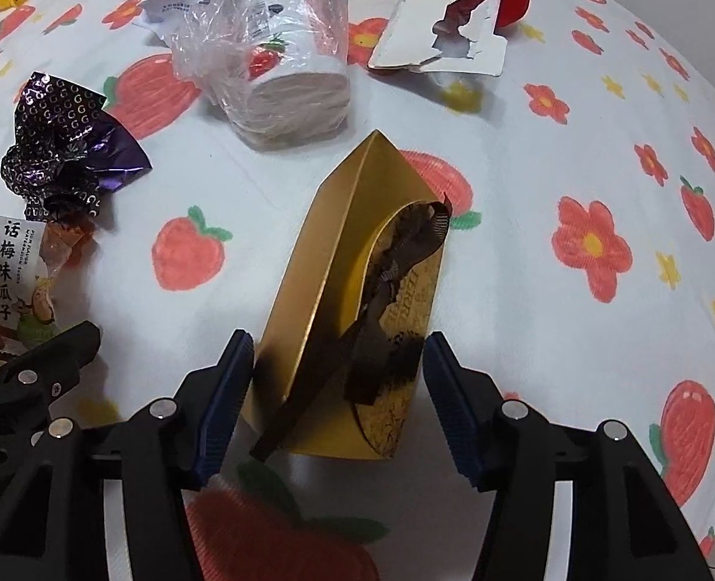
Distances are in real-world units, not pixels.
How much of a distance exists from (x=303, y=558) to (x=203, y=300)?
0.360 feet

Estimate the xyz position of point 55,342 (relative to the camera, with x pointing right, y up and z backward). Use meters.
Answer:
(-0.107, -0.023, -0.096)

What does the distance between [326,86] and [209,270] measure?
8.8 centimetres

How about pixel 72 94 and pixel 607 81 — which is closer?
pixel 72 94

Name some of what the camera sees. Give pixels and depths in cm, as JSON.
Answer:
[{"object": "torn white card", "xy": [439, 34], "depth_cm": 16.1}, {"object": "gold box", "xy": [344, 282], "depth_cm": 10.0}, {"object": "table", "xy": [604, 152], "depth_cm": 18.0}, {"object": "plastic-wrapped cup", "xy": [278, 64], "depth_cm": 11.7}]

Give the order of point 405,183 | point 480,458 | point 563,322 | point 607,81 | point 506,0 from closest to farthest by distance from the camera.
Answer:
point 480,458 < point 405,183 < point 563,322 < point 506,0 < point 607,81

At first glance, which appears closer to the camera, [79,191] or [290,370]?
[290,370]

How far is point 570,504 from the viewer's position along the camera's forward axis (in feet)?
0.398

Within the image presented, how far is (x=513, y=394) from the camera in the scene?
0.441ft

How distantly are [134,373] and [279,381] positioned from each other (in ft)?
0.241

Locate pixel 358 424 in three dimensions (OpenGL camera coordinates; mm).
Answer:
(1, -41, -105)

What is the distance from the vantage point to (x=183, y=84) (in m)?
0.167

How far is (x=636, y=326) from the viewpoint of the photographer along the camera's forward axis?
0.485ft

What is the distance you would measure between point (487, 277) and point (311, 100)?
0.341 ft

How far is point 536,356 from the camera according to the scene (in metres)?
0.140

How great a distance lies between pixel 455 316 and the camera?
0.142m

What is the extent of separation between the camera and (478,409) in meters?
0.084

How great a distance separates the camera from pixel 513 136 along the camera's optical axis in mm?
174
